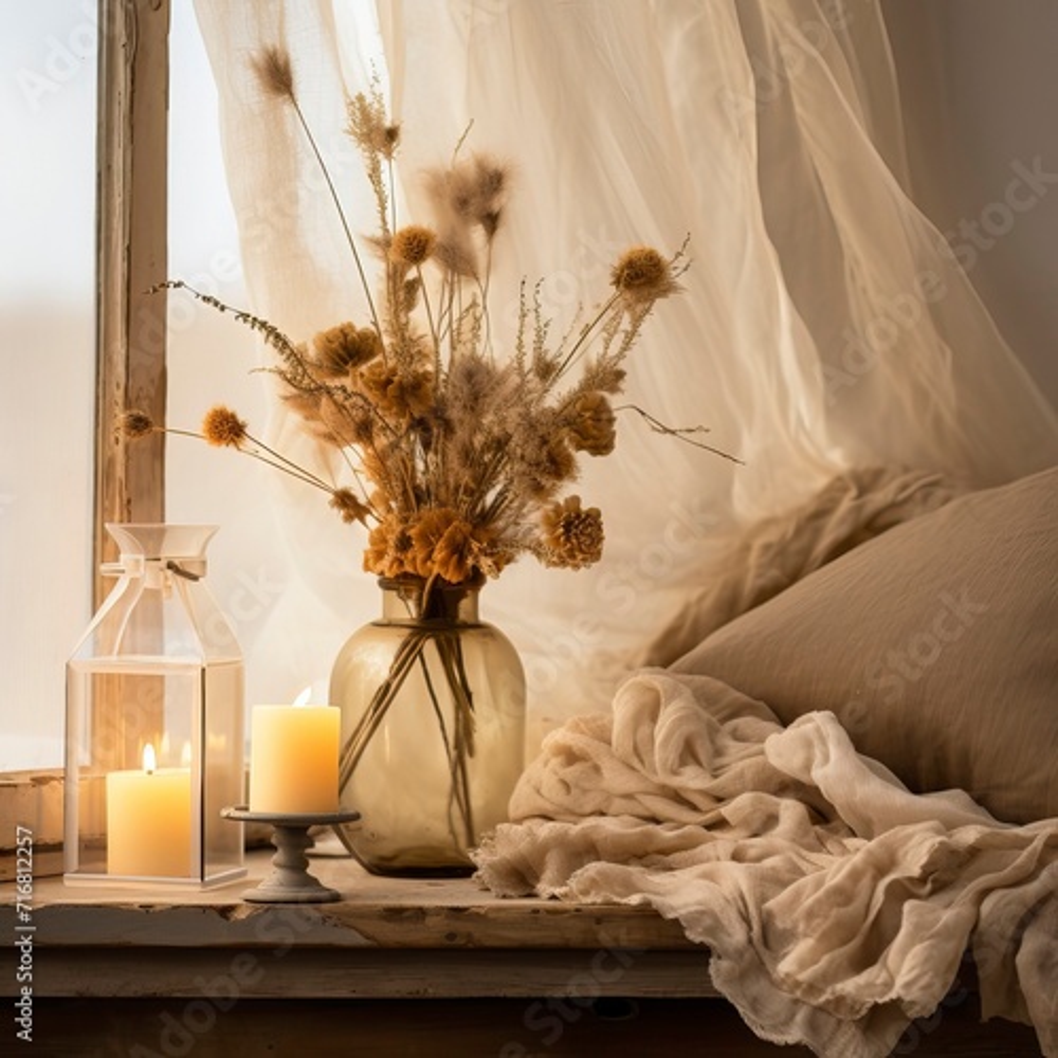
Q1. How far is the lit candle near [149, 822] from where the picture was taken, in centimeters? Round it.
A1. About 199 cm.

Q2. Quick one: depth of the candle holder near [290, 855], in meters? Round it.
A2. About 1.91 m.

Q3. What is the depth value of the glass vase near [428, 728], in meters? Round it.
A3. About 2.04 m.

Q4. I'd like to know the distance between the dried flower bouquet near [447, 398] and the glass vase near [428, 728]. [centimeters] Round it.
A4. About 26 cm.

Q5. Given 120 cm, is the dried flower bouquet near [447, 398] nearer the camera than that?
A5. No.

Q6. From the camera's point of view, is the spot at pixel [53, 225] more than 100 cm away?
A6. Yes.

